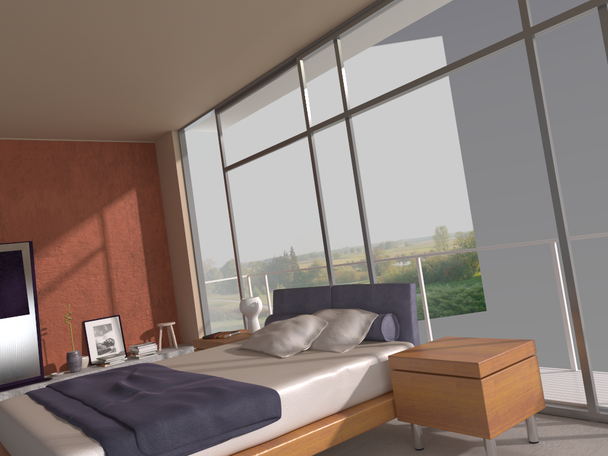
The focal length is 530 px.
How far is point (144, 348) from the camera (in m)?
6.65
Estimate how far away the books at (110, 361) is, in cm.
644.2
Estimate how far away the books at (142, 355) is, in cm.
666.5
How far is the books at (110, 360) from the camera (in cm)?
643.3
